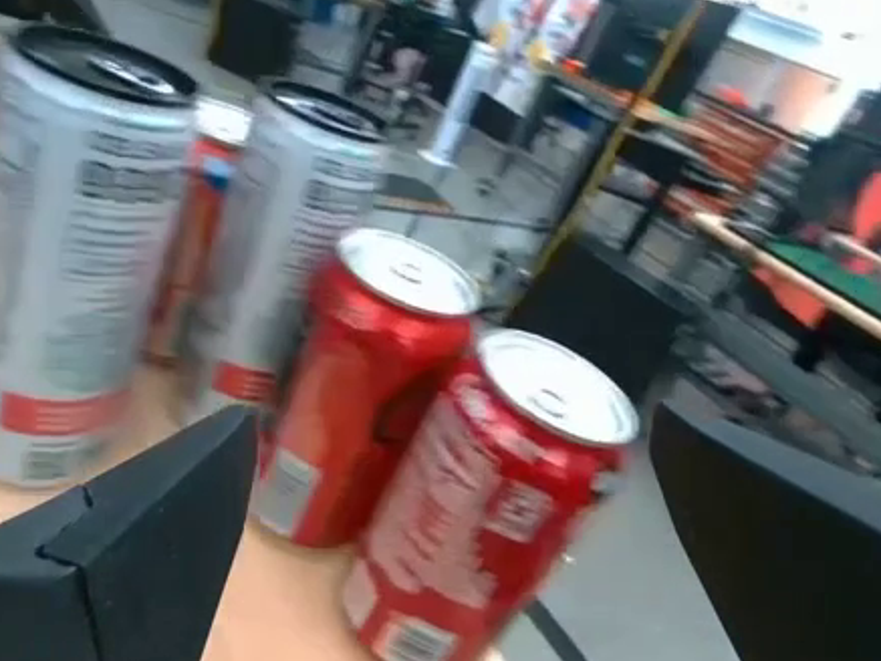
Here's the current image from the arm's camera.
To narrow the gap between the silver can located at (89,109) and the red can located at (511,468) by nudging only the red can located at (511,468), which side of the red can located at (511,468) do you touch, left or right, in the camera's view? right
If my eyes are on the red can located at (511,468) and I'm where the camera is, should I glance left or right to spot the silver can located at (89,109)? left
